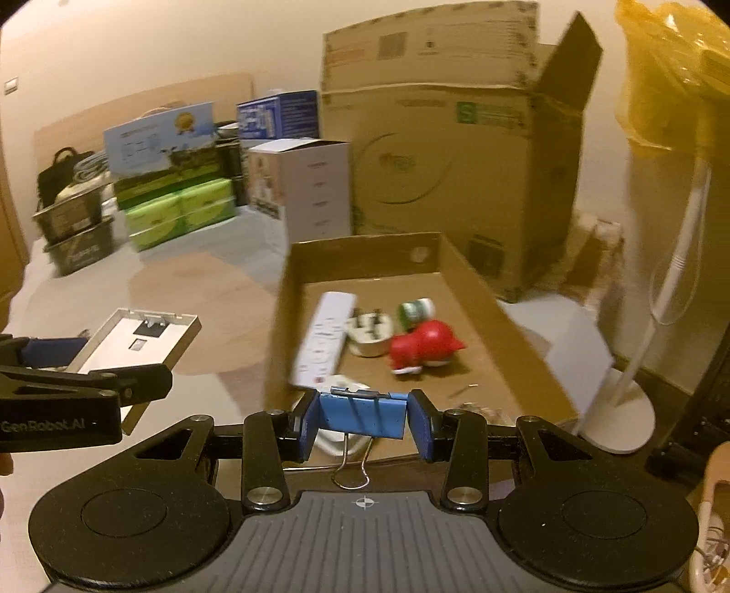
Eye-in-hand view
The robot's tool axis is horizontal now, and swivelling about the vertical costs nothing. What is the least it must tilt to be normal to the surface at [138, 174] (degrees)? 0
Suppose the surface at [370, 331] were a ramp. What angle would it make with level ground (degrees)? 6
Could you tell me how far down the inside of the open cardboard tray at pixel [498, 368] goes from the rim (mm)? 60
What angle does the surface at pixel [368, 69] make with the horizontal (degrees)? 81
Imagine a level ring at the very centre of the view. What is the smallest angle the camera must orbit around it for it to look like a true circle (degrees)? 57
